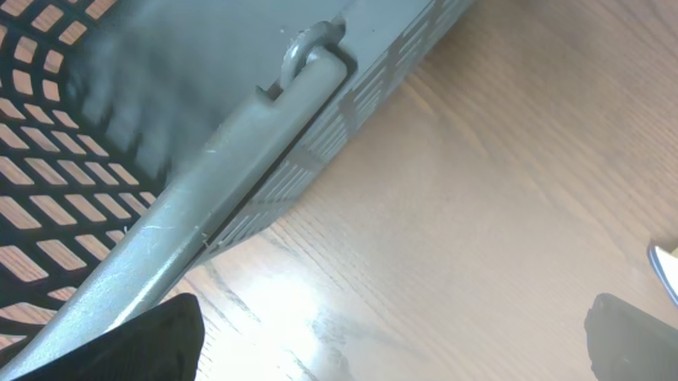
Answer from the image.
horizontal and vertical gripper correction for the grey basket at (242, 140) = left by 5 cm / up by 2 cm
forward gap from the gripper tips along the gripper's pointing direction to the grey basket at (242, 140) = 6 cm
